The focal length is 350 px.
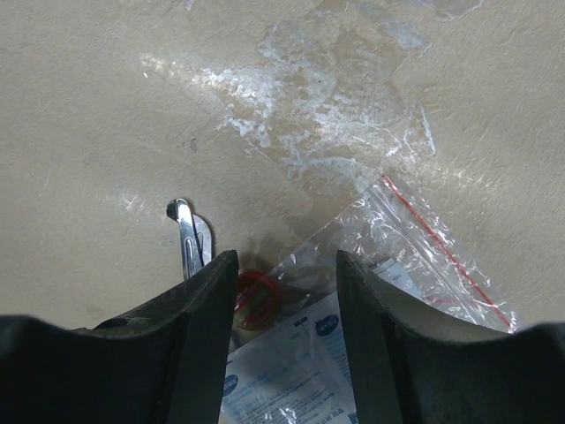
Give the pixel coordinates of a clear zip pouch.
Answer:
(415, 238)

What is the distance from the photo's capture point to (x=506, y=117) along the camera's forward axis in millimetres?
140

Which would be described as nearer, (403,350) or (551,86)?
(403,350)

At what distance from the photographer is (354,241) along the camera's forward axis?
0.152 m

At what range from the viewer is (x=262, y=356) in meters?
0.148

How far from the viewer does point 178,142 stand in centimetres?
15.3

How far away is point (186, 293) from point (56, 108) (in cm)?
12.1

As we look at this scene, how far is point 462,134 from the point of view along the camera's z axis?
143 millimetres

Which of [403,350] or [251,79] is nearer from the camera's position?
[403,350]

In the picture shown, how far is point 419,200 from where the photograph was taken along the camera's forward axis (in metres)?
0.148

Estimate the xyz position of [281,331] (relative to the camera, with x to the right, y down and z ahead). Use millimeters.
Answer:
(-4, 50, 151)

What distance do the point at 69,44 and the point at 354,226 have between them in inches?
5.86

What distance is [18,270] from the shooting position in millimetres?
168

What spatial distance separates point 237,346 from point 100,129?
115mm

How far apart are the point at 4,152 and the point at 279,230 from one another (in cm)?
13.4

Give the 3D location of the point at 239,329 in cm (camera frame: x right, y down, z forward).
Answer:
(-2.3, 5.1, 15.7)

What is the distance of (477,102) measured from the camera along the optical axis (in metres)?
0.141
